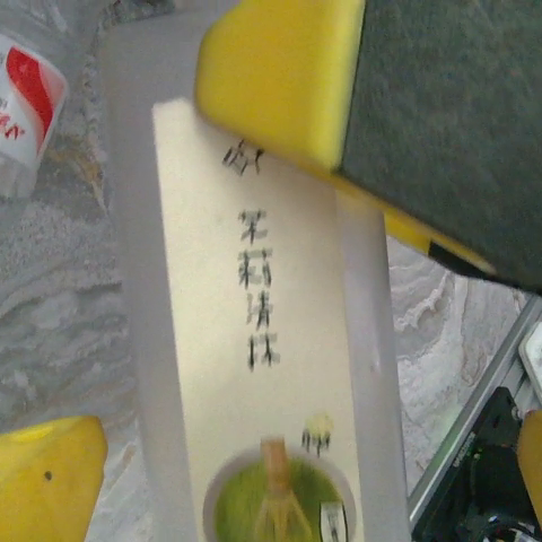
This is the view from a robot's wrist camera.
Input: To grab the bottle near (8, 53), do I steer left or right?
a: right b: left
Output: b
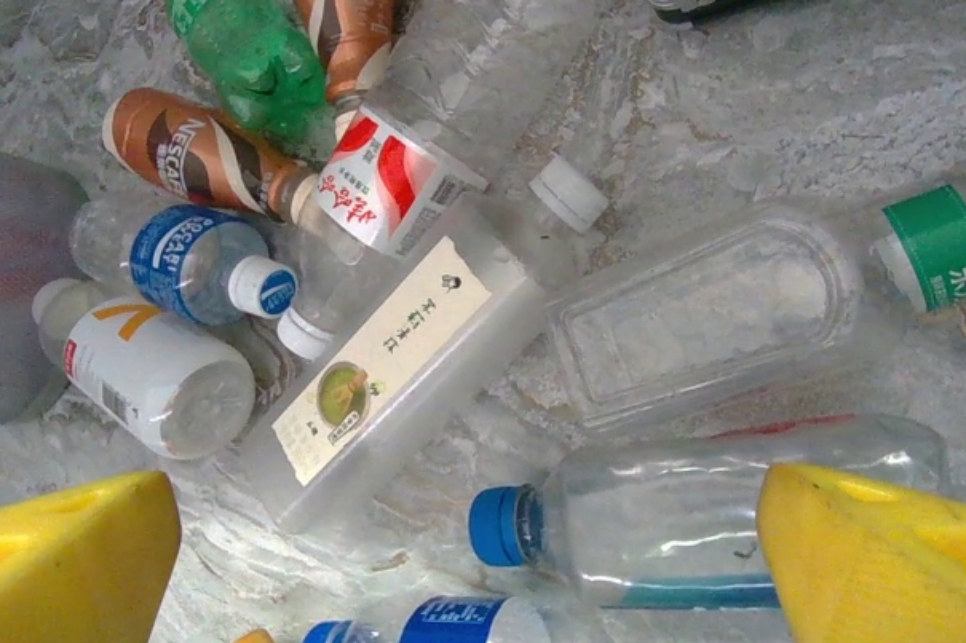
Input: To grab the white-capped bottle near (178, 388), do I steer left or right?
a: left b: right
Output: a
